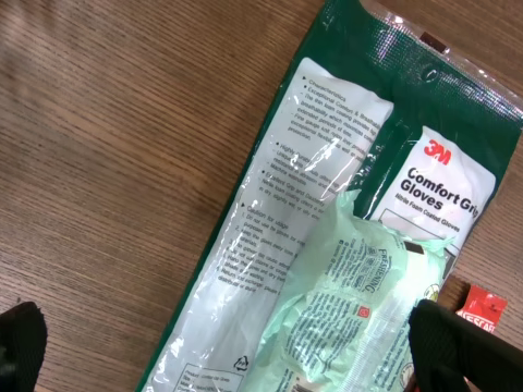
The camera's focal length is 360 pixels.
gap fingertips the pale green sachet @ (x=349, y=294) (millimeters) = 77
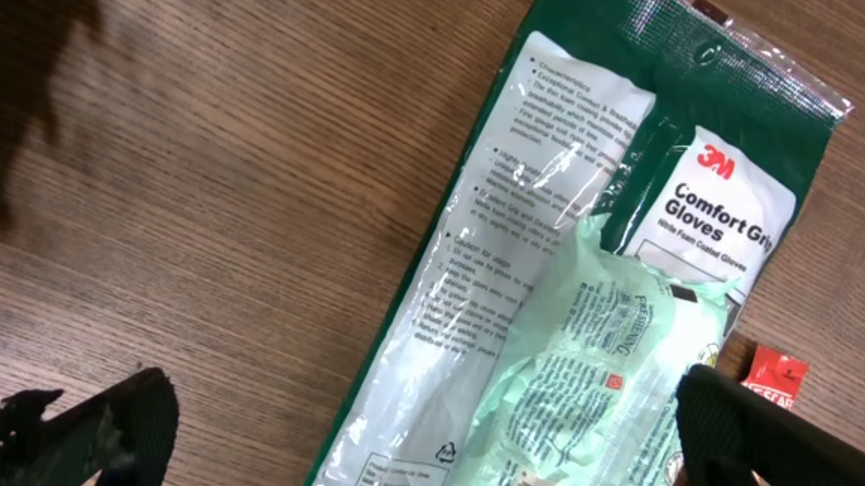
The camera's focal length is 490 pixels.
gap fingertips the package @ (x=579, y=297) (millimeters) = 75
